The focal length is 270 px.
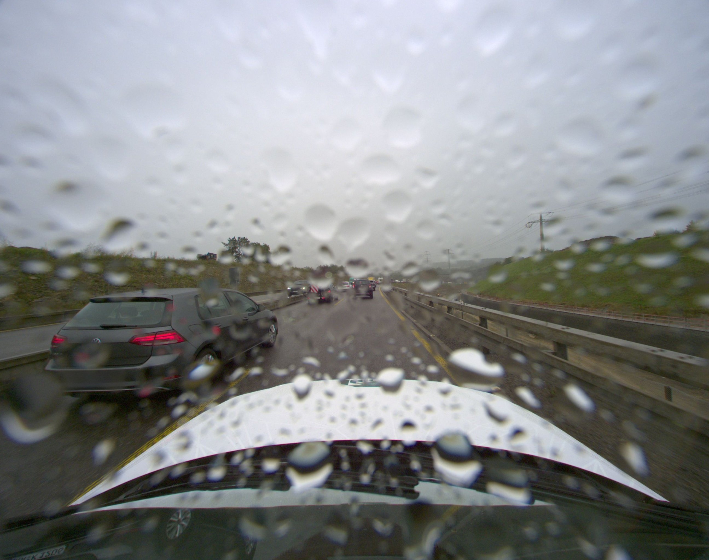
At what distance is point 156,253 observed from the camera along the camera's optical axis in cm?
3439

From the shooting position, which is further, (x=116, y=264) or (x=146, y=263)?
(x=146, y=263)

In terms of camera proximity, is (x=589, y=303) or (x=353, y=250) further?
(x=589, y=303)

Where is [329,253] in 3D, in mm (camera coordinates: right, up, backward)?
(-1970, 1608, -17234)

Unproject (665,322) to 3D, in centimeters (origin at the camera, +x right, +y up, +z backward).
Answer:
(4261, -603, -3693)

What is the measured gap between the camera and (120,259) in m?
27.5

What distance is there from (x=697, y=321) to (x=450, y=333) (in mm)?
52719

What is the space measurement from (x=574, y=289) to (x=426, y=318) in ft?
257

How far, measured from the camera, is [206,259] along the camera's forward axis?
153 feet

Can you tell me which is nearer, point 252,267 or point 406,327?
point 406,327

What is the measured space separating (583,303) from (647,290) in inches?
434

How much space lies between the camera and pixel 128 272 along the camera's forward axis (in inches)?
1007

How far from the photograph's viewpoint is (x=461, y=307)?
19.0 feet

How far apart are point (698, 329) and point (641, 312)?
11331 millimetres

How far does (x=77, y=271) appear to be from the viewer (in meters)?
20.9

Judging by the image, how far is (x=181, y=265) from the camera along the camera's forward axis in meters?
36.5

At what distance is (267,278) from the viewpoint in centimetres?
5718

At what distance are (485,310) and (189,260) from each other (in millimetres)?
46093

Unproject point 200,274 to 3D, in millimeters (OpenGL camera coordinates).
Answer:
(-22081, 597, -36817)

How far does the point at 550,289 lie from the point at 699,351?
1909 inches

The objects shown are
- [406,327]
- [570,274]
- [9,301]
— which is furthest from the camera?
[570,274]

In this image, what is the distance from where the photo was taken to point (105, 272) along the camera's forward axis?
23.2 meters

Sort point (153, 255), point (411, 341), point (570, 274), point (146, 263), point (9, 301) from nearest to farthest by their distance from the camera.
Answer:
point (411, 341)
point (9, 301)
point (146, 263)
point (153, 255)
point (570, 274)
